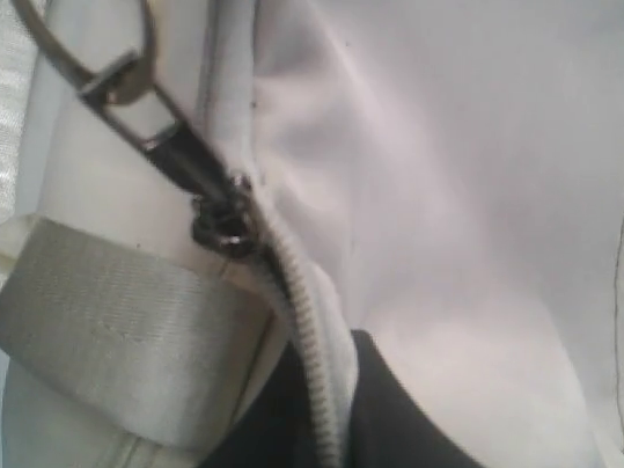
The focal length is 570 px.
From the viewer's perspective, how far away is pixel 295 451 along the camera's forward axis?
2.99 inches

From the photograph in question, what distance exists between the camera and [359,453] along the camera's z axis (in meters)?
0.076

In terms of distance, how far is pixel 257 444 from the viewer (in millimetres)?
78

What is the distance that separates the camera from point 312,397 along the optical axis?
9.0 cm

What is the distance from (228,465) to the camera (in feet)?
0.240

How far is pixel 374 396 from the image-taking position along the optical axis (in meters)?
0.090

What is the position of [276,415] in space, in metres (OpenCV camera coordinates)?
(-0.005, 0.027, 0.086)

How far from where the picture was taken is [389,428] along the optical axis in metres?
0.081

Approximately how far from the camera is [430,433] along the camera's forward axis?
0.080m

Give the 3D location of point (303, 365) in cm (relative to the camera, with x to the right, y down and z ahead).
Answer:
(-0.1, 2.3, 9.8)

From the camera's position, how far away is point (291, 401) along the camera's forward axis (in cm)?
8.9
